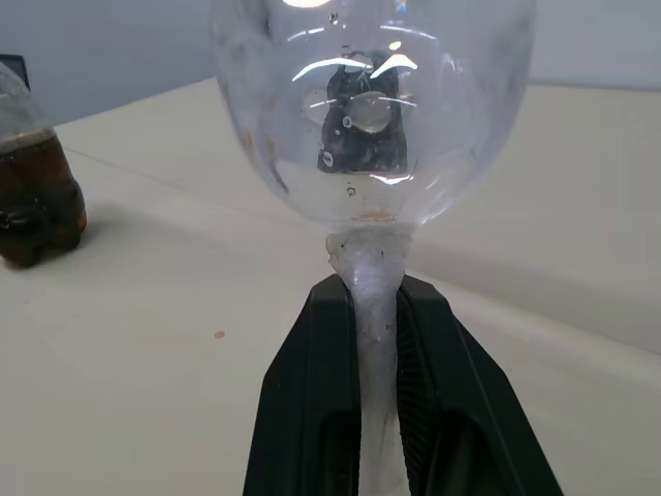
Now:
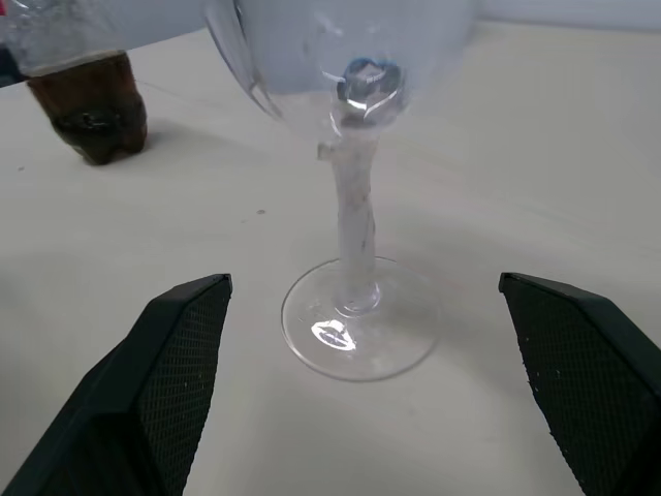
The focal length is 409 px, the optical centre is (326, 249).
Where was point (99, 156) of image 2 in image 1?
[21, 258]
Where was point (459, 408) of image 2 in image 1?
out of view
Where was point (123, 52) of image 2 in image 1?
[53, 134]
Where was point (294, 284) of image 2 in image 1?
hidden
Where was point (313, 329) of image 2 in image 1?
out of view
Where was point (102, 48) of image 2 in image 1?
[24, 133]
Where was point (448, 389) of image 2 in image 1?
out of view
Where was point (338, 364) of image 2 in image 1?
out of view
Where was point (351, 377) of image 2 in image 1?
out of view
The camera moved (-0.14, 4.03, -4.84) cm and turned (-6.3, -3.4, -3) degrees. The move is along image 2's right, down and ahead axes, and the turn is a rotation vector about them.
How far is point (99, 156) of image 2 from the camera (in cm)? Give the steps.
Same point in image 1: (21, 258)
Lens distortion: small
With the camera's turn undone = (21, 258) rotated by (6.3, 3.4, 3) degrees = (57, 199)
Parallax in y = 199 - 156 = 43 px
Pixels from centre = 199 - 249 = -50 px
Depth = (focal length * move down - pixels from centre * move ahead) / parallax = (409 * 4.03 - (-50) * (-4.84)) / 43 = (1648.27 - 242) / 43 = 1406.27 / 43 = 32.7 cm
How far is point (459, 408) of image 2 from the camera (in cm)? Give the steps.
Same point in image 1: out of view, so can't triangulate
Estimated depth ~ 15.2 cm
